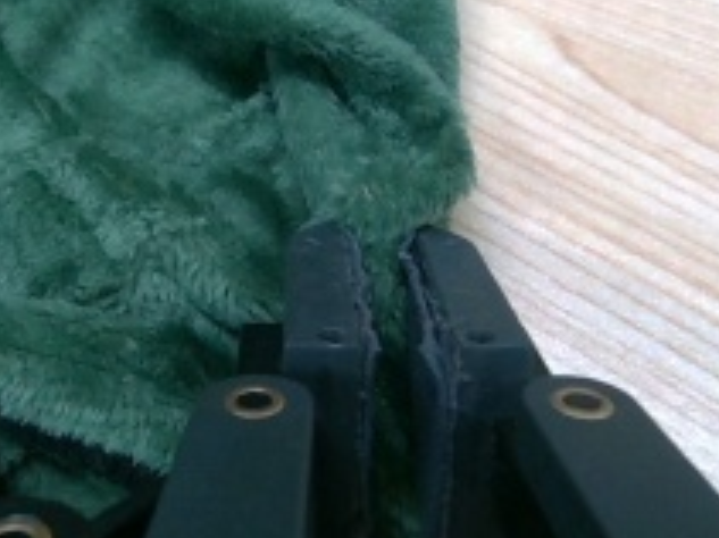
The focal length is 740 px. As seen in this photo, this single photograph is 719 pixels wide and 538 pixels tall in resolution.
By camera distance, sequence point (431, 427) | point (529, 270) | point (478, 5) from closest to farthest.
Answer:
point (431, 427), point (529, 270), point (478, 5)

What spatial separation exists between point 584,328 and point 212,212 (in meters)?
0.058

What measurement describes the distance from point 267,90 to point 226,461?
63 mm

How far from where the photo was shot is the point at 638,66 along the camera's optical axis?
0.432ft

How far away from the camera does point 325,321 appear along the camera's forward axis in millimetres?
76

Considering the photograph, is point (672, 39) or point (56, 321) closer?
point (56, 321)

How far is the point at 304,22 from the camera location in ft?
0.319

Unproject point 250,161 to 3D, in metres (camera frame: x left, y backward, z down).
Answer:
(0.015, -0.102, -0.015)

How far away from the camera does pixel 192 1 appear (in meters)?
0.104

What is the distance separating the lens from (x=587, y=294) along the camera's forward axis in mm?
116

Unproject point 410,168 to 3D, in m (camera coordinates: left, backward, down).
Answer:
(-0.006, -0.096, -0.013)

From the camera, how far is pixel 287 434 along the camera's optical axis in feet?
0.210

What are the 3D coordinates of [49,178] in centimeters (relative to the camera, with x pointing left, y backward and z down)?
(4.5, -10.3, -1.3)

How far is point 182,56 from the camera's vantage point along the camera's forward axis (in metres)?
0.120

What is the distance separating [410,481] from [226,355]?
0.083ft

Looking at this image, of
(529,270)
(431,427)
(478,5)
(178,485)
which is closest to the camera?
(178,485)

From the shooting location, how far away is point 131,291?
0.298 ft

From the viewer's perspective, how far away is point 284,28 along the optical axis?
98mm

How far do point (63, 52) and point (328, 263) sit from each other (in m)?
0.075

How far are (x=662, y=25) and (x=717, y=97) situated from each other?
0.017 m

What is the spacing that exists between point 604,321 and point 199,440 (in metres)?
0.072

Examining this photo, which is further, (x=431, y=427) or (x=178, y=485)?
(x=431, y=427)

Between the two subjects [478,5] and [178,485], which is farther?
[478,5]
